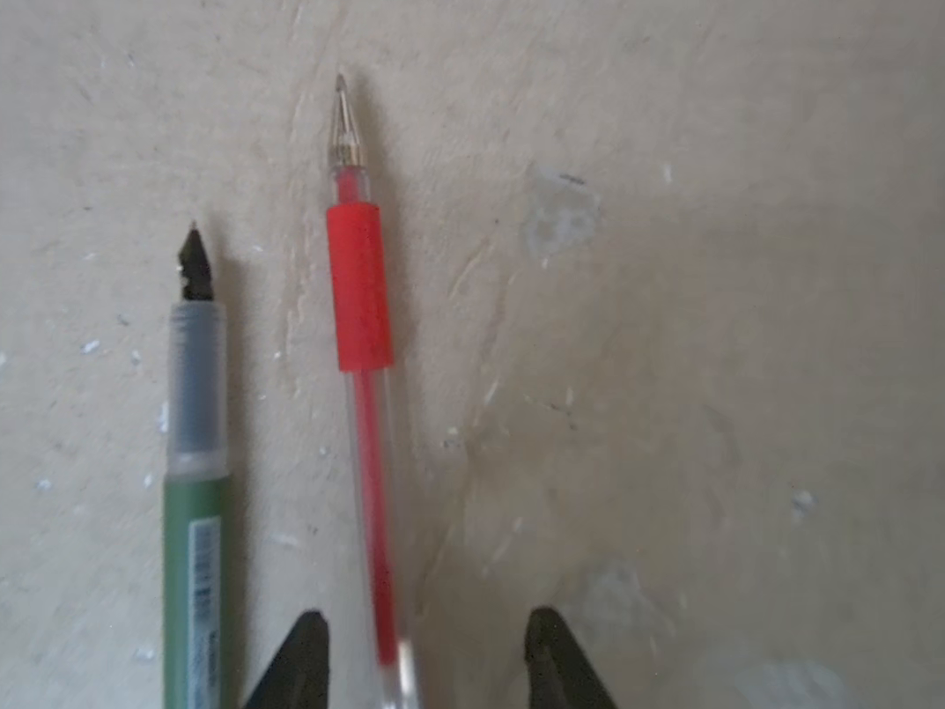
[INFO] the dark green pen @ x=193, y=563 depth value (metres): 0.105
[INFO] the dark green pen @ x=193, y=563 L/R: left
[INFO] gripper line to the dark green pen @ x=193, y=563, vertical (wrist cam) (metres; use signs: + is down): -0.004
